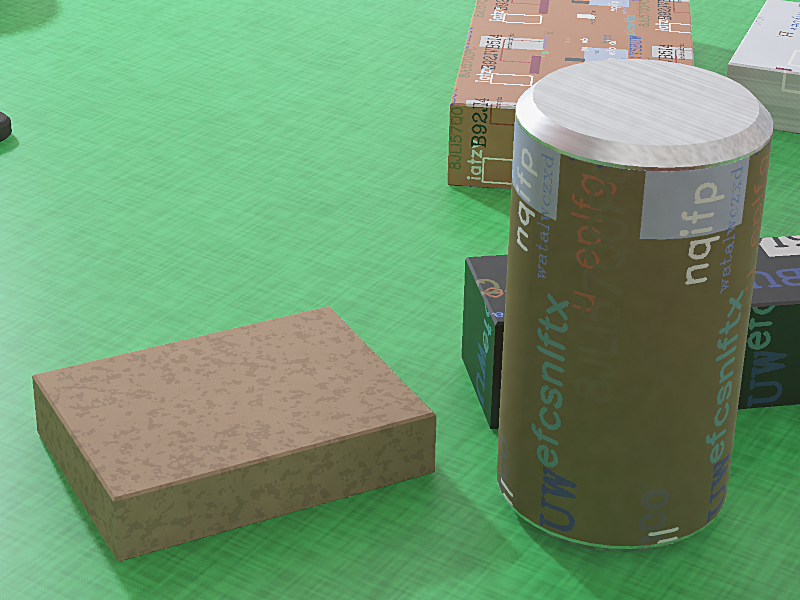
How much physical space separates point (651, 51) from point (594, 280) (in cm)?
30.5

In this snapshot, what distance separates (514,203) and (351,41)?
38.5cm

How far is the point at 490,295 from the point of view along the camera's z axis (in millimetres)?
540

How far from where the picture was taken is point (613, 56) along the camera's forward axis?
28.60 inches

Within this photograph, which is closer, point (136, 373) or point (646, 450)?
point (646, 450)

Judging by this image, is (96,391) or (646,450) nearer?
(646,450)

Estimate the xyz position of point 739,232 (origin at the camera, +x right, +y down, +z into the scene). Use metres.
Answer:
(0.086, -0.017, 0.449)

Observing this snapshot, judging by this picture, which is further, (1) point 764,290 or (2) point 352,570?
(1) point 764,290

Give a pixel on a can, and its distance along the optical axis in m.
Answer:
[628,299], 0.448 m

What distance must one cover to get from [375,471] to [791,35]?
35.7 cm

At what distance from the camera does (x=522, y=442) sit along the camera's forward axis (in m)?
0.487

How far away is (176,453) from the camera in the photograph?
49.1 cm

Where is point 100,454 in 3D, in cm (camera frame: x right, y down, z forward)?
(-8.2, 4.3, 49.0)

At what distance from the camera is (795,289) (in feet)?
1.794

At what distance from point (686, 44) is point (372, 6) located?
195 millimetres

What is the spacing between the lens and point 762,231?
0.667 meters

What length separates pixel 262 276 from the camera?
628 millimetres

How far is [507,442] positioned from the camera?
0.496m
